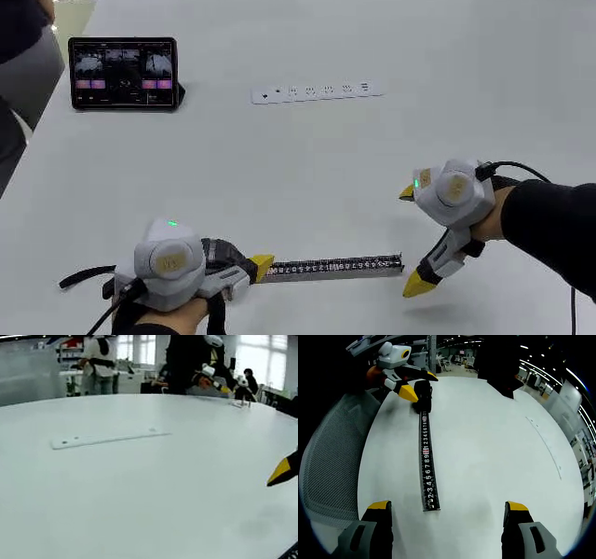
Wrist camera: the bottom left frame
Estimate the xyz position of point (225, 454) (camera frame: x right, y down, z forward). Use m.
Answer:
(0.181, 0.014, 0.522)

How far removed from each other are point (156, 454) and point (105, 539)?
0.843 ft

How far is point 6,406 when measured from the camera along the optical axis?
2.861 feet

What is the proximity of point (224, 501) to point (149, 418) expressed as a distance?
46.9 centimetres

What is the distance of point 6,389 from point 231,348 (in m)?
6.76

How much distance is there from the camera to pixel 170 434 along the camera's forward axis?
0.61m

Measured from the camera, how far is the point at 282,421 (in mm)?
1202

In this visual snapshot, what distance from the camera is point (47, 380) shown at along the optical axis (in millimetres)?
1038

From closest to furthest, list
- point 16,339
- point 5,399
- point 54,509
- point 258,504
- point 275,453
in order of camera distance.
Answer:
1. point 54,509
2. point 258,504
3. point 275,453
4. point 5,399
5. point 16,339

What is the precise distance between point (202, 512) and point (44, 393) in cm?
100.6

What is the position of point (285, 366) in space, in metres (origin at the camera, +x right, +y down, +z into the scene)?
(3.491, -2.145, 4.863)

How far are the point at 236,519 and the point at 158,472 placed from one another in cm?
15.9

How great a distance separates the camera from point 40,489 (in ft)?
1.00

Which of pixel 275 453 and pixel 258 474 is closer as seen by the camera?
pixel 258 474

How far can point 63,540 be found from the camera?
0.22 metres

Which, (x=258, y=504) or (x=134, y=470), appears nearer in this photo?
(x=258, y=504)

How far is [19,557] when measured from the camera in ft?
0.61

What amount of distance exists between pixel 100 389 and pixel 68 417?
2369 mm

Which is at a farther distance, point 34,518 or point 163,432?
point 163,432

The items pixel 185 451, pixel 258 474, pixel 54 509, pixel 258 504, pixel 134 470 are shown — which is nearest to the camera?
pixel 54 509

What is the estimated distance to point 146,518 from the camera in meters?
0.28

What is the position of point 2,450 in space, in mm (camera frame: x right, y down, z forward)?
(-314, -2, 428)

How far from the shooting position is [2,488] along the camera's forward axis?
295 mm
